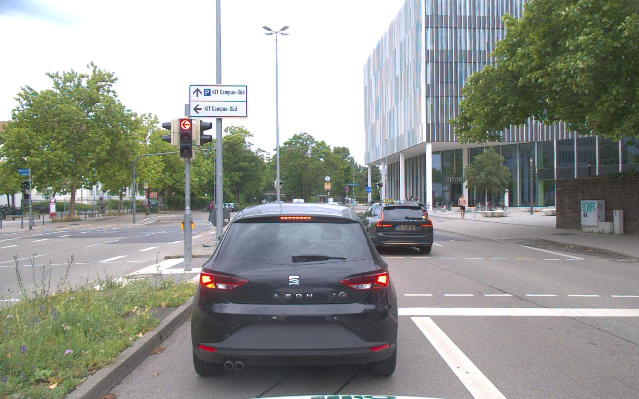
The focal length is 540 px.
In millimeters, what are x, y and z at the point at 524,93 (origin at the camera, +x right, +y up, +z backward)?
(8316, 4066, -22390)

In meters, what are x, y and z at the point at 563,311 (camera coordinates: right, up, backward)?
(3.27, -1.51, -7.37)

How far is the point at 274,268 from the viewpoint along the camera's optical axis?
4131 millimetres

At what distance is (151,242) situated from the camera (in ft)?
71.2

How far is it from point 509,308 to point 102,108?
146ft

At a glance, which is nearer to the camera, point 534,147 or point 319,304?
point 319,304

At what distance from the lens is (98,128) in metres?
43.7

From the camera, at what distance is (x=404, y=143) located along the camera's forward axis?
249ft

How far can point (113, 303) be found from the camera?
637 centimetres

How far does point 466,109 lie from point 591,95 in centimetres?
798

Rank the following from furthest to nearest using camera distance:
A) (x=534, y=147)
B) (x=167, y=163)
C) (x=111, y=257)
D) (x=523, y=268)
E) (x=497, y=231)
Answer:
(x=167, y=163), (x=534, y=147), (x=497, y=231), (x=111, y=257), (x=523, y=268)

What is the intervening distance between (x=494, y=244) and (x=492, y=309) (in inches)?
497

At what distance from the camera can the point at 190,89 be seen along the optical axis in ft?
52.3

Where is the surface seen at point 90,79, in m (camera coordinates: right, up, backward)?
(-20.87, 9.96, -47.92)

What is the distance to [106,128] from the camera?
42796mm

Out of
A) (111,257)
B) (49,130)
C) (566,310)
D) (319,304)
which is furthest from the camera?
(49,130)

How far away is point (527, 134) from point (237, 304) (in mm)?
69297

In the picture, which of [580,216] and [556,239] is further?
[580,216]

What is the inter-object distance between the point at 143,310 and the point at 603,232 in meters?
21.6

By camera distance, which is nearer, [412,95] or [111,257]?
[111,257]

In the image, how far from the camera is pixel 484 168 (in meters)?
50.6

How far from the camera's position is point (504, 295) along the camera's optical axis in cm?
867

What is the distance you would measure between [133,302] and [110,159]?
41729mm
